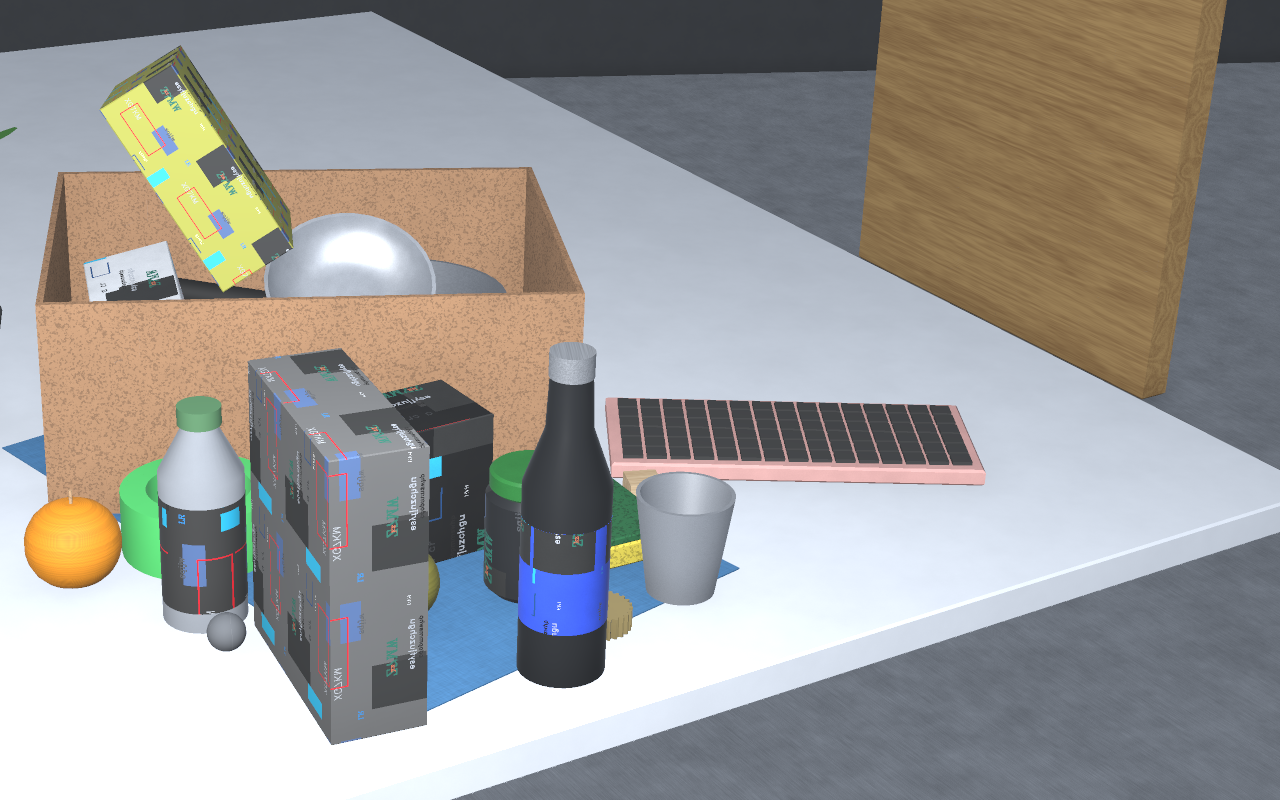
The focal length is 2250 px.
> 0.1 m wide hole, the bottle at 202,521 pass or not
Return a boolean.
True
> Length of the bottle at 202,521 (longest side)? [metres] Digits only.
0.17
